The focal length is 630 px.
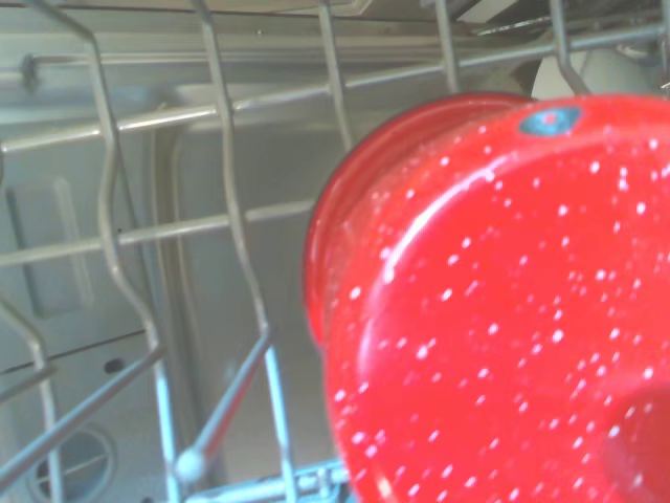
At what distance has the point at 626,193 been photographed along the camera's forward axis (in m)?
0.09

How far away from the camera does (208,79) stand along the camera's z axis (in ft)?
1.10

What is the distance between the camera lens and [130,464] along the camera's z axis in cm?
30.1

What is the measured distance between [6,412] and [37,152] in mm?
115

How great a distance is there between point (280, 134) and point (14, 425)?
199 mm

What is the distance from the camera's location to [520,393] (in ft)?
0.29

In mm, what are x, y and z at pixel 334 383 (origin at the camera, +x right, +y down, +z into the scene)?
(-1, 18, 90)

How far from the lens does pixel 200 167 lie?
34.0 centimetres

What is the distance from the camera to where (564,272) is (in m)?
0.09

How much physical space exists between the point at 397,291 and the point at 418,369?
0.01 metres

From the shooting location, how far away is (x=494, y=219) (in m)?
0.09

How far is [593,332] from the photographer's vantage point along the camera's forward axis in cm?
8.8

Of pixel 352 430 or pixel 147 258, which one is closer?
pixel 352 430

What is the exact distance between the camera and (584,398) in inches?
3.55

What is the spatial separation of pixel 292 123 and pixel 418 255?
29.3 cm

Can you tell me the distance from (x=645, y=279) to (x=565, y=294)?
1.1 cm

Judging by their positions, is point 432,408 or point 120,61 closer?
point 432,408

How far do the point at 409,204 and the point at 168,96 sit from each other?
0.27m

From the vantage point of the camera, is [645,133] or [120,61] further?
[120,61]

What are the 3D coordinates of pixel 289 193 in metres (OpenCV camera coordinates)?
(-0.032, -0.036, 0.366)

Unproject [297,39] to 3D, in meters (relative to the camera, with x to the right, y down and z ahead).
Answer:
(-0.027, -0.125, 0.367)
